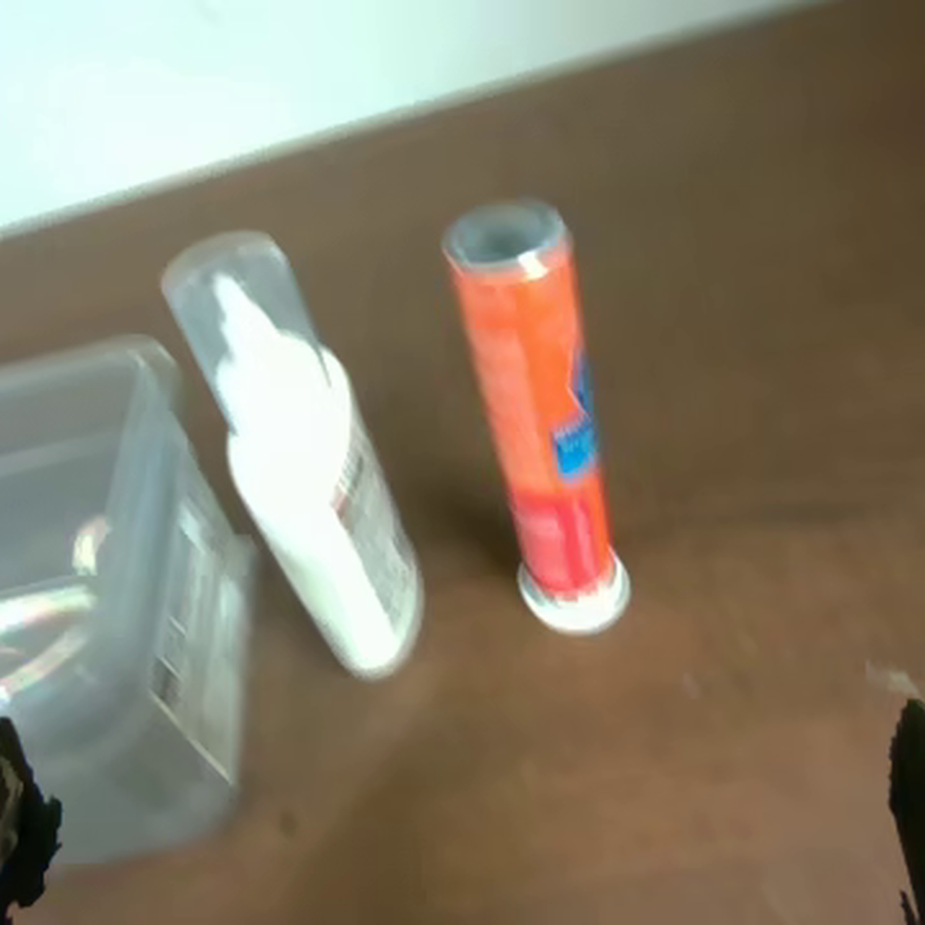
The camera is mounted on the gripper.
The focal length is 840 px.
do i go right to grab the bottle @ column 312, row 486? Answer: no
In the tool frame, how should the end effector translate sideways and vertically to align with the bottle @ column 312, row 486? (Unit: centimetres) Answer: left 3.2 cm, down 2.9 cm
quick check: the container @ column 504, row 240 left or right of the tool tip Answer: right
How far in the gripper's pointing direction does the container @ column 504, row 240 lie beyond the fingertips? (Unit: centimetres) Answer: ~12.3 cm
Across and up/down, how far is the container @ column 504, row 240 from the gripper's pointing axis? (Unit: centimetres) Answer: right 1.7 cm, up 3.7 cm
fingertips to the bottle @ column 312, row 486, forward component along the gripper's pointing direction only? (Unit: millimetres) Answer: ~129 mm
